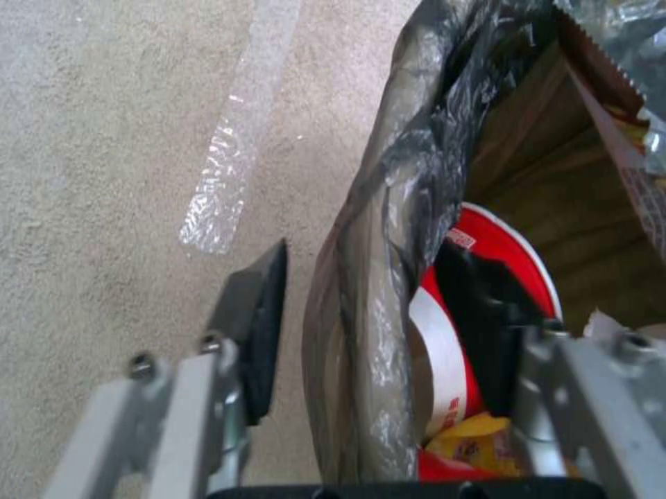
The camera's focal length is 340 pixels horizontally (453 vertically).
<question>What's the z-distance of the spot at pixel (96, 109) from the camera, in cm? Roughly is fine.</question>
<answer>30 centimetres</answer>
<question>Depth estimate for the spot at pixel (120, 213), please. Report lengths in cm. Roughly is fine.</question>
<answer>30 centimetres</answer>
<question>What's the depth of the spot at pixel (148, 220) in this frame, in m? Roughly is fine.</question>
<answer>0.31 metres</answer>
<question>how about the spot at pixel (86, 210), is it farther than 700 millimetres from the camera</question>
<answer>Nope</answer>
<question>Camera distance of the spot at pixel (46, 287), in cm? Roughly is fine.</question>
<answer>28 centimetres</answer>
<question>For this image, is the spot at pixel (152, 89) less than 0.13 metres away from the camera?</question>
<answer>Nope</answer>
